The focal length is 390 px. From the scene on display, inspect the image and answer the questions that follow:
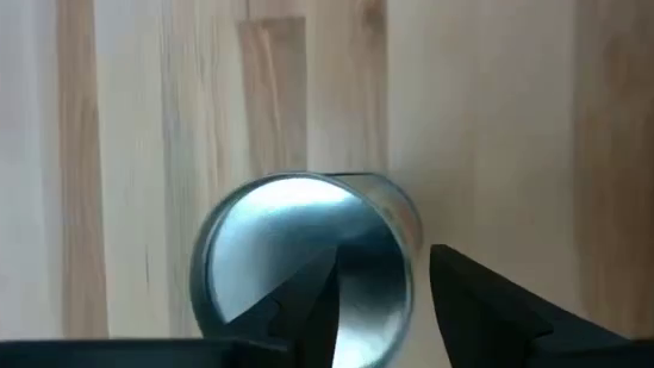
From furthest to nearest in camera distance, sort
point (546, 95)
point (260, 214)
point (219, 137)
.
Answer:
point (219, 137)
point (546, 95)
point (260, 214)

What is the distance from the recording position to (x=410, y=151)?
198 millimetres

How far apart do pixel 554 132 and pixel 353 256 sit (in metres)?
0.134

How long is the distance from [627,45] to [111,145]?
0.925ft

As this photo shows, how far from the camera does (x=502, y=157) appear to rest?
0.187 m

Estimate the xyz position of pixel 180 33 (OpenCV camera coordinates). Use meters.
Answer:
(-0.084, -0.086, 0.229)

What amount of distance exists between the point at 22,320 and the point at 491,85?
1.044 ft

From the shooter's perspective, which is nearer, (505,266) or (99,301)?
(505,266)

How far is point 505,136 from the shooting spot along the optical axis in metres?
0.186

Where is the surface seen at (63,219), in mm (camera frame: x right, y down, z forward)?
(-164, 23, 248)

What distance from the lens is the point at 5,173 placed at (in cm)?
25.9

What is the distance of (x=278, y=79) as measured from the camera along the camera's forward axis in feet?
0.704

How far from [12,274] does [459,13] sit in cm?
31.3

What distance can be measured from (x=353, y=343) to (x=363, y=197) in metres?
0.043

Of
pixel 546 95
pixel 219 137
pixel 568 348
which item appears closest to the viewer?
pixel 568 348

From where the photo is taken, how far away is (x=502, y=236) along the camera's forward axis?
187 mm

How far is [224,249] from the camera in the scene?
115mm

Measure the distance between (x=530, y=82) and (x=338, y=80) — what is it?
0.096 m

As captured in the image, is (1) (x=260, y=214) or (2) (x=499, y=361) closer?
(2) (x=499, y=361)

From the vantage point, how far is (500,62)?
0.614 ft

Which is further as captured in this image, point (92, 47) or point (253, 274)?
point (92, 47)

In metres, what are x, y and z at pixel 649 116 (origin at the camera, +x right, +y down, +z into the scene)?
(0.151, -0.032, 0.171)

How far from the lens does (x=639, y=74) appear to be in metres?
0.172
